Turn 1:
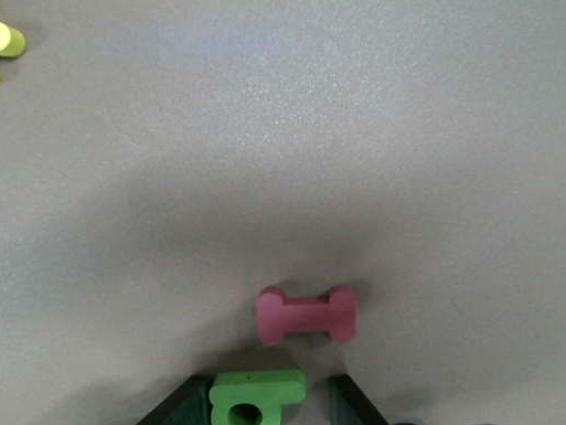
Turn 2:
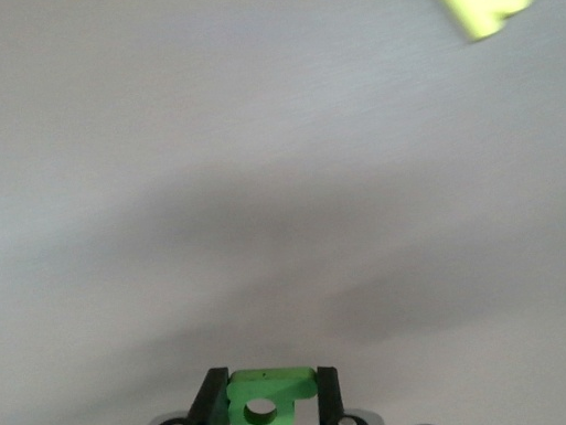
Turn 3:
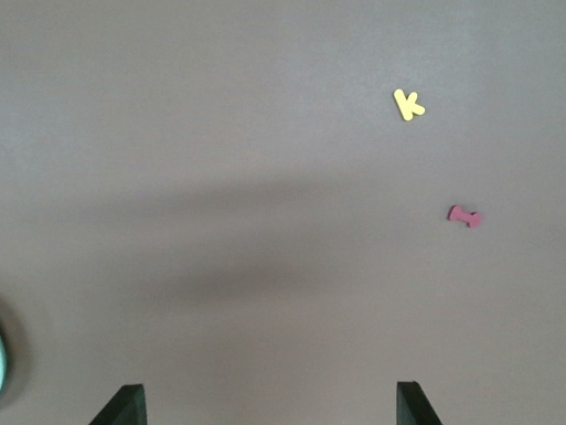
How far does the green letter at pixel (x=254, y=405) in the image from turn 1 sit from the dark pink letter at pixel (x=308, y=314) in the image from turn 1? I get 0.040 metres.
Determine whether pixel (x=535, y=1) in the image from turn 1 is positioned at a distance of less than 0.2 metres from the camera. yes
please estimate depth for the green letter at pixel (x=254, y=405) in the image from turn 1 Roughly 0.145 metres.
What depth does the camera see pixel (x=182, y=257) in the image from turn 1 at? The camera is 0.142 metres from pixel (x=182, y=257) in the image from turn 1.
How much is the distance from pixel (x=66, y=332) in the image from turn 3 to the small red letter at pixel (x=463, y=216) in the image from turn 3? roughly 0.494 metres
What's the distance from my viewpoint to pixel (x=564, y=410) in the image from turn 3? It's roughly 0.493 metres from the lens.
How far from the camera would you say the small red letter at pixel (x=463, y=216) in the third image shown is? Roughly 0.455 metres from the viewpoint.
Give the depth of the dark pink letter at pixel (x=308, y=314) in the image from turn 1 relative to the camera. Close to 0.135 metres.
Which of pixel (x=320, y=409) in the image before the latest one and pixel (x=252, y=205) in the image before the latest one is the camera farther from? Farther: pixel (x=252, y=205) in the image before the latest one
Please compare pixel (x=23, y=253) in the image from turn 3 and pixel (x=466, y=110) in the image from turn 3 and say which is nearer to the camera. Pixel (x=466, y=110) in the image from turn 3, I think.
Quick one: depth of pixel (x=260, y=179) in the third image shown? 0.476 metres or so.
